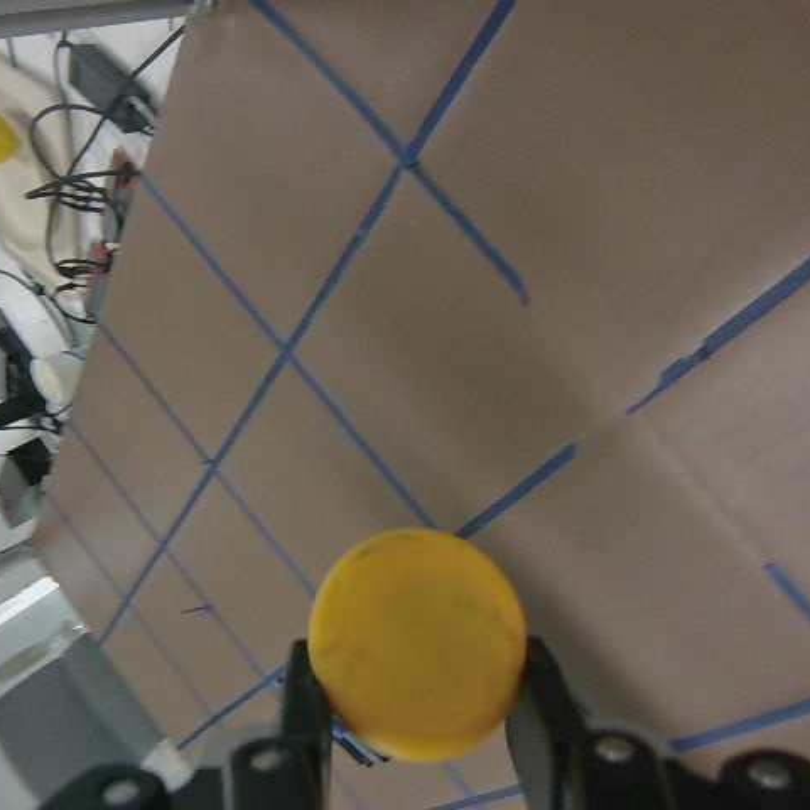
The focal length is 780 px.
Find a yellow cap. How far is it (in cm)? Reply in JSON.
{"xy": [417, 623], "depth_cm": 14.4}
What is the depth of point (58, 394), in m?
1.163
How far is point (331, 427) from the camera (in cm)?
75.8
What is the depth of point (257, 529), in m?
0.927
